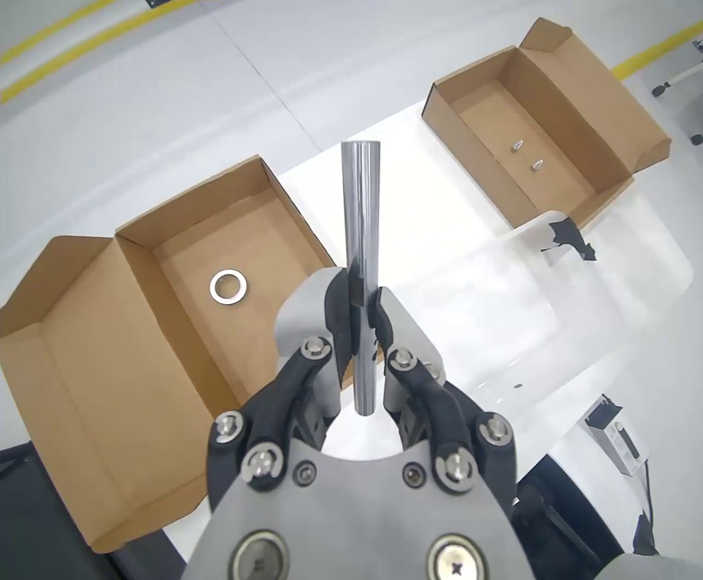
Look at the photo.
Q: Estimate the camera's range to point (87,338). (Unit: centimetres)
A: around 34.9 centimetres
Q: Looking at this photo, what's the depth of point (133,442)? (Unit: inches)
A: around 12.7 inches
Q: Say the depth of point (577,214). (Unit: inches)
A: around 16.7 inches
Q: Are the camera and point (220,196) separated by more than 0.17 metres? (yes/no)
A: yes
